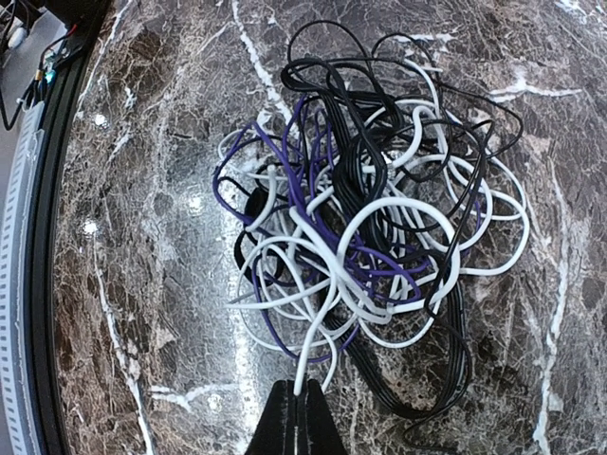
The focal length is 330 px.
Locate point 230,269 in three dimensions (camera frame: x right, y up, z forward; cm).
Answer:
(-3.5, -2.3, 17.5)

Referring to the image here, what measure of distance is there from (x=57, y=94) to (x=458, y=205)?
418 mm

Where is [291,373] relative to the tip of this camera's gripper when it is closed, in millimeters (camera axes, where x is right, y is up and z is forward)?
(-2, -21, 59)

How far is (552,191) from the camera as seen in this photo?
134 millimetres

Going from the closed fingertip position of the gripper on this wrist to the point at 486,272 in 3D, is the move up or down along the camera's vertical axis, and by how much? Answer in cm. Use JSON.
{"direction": "up", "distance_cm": 3.2}

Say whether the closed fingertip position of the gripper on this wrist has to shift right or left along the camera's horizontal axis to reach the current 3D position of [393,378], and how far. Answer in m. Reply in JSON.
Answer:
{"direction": "right", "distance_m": 0.046}

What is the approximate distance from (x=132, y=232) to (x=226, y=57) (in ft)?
0.473

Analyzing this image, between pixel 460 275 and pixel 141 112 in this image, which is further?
pixel 141 112

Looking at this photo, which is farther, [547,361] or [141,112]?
[141,112]

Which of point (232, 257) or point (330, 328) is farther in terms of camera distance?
point (232, 257)

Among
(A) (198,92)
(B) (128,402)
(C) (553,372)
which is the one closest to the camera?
(C) (553,372)

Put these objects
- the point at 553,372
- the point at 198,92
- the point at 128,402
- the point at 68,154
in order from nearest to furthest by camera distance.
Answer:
the point at 553,372, the point at 128,402, the point at 198,92, the point at 68,154

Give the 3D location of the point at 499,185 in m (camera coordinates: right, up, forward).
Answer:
(0.105, 0.022, 0.144)

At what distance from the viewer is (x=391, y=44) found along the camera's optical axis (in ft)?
0.591

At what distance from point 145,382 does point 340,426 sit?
12.1cm

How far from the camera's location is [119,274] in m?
0.198

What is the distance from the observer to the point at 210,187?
0.191m

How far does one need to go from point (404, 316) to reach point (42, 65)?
0.505 meters

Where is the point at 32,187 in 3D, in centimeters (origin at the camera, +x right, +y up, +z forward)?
(-27.0, 4.2, 25.8)

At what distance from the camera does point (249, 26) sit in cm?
21.9

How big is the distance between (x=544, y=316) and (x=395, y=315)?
0.078 m

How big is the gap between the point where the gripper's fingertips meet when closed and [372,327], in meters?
0.065

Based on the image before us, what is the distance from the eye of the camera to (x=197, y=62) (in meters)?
0.225

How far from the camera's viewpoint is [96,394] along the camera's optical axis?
0.184m

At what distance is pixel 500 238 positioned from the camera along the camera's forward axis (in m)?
0.138

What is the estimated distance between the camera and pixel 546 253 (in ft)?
0.423

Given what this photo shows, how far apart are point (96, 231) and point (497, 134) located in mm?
274
